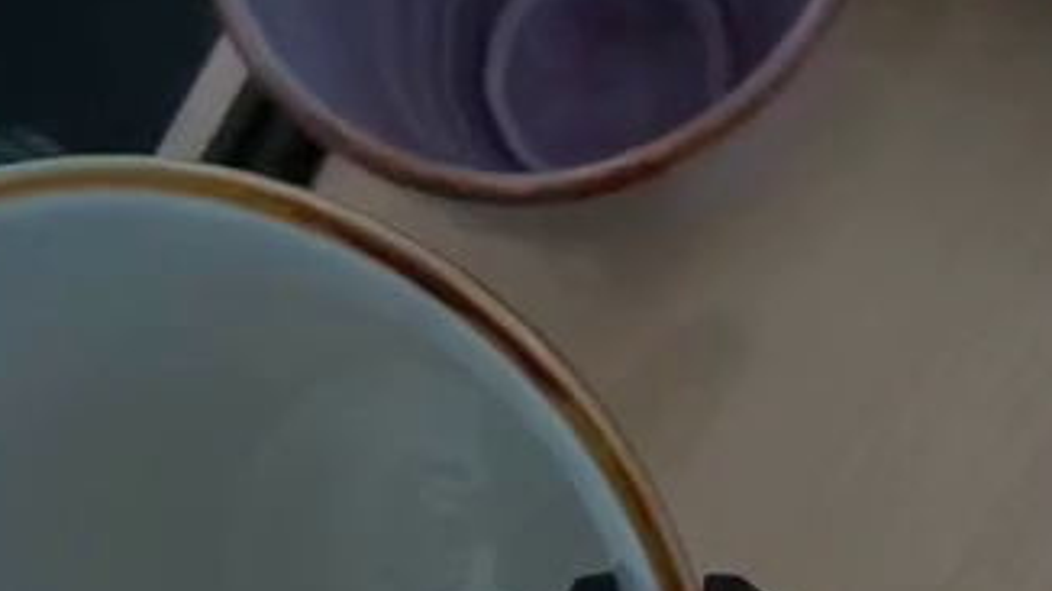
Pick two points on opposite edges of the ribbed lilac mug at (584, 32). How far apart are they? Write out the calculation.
Actual size ≈ 6.8 cm
Edges: (227, 32), (821, 32)
Apparent size = 821 - 227 = 594 px
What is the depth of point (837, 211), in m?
0.216
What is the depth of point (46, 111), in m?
0.263
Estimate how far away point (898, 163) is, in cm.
21.4
